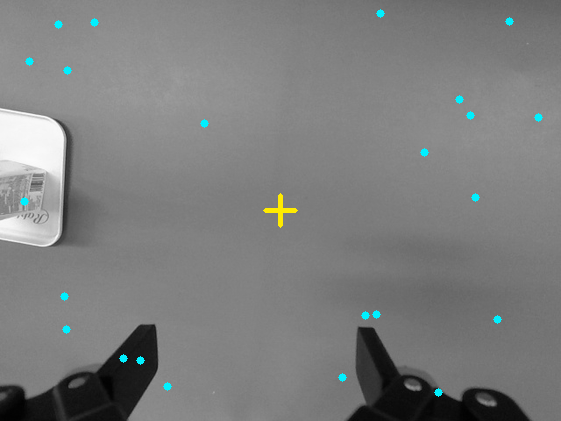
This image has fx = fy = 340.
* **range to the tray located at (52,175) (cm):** 56.3
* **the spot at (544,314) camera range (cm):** 57.6
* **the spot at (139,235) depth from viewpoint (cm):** 58.2
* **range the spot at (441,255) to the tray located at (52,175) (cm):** 66.5
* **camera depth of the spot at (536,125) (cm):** 52.1
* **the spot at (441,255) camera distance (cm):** 56.6
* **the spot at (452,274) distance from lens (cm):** 57.0
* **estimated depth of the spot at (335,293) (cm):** 58.6
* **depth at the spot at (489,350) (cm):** 59.2
